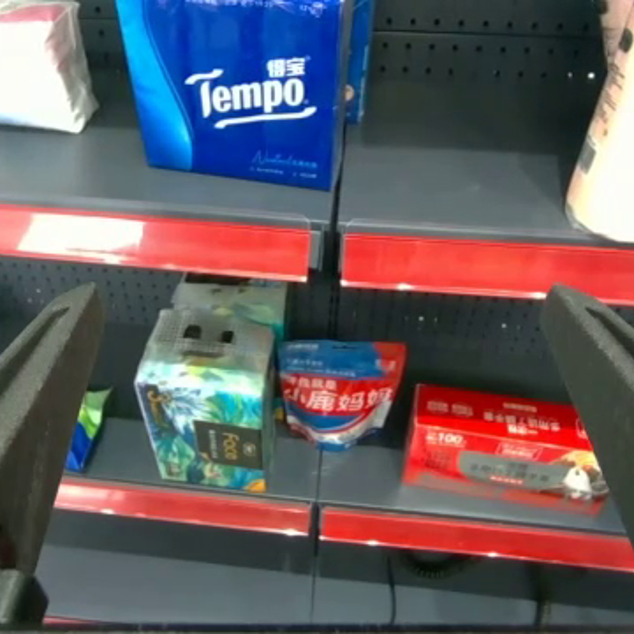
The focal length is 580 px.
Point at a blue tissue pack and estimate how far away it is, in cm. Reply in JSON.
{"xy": [235, 60], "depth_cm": 40.8}
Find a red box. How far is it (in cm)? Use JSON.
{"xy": [501, 448], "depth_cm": 64.7}
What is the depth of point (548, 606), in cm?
99.2
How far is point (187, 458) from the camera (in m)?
0.663
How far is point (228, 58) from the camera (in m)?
0.408
